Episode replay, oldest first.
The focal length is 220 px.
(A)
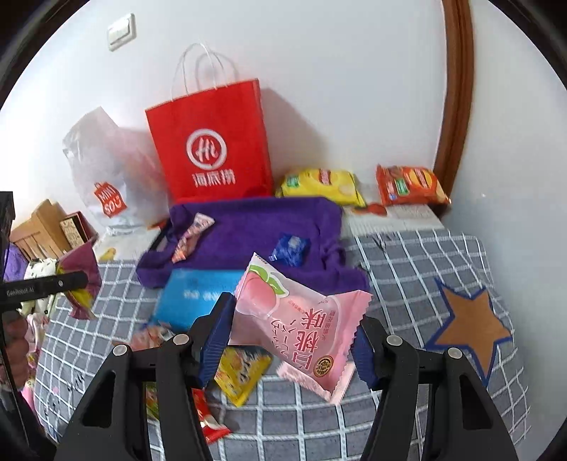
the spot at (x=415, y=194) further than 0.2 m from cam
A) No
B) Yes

B

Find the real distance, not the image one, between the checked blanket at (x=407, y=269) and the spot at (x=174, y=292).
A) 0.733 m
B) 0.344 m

B

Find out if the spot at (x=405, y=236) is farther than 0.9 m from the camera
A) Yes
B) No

B

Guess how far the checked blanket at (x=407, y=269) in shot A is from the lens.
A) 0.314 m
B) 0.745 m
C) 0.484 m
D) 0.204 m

A

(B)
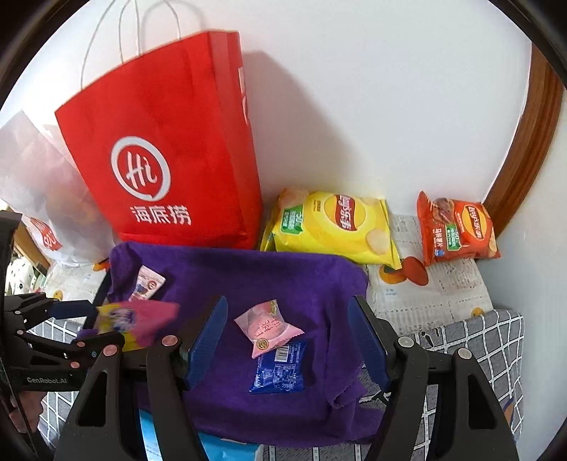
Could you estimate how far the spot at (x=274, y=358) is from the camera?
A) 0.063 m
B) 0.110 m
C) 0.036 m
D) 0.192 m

D

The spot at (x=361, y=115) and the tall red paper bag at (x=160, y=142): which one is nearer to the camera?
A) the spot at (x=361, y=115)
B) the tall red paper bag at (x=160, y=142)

B

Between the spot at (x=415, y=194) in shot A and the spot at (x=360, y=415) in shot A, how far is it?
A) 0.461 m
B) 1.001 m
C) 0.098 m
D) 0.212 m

A

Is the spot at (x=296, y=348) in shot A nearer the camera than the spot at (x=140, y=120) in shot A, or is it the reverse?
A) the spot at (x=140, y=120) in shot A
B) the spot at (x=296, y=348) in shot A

B

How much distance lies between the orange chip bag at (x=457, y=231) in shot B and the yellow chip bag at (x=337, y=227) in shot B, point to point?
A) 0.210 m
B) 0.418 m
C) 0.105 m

A

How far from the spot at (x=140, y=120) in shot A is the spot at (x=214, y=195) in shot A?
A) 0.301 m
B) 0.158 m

A

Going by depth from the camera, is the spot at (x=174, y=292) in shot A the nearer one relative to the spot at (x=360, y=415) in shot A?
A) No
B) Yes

A

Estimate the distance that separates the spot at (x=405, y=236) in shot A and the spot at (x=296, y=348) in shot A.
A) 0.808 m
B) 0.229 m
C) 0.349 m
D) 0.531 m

C

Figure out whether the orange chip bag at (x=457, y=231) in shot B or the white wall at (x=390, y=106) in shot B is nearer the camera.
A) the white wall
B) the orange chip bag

A

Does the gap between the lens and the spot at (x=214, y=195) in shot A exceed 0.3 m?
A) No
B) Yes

B

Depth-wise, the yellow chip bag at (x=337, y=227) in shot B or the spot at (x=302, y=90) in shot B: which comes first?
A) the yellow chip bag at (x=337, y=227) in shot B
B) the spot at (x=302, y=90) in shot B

B

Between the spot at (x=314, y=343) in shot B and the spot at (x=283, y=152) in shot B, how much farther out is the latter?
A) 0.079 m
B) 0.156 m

A

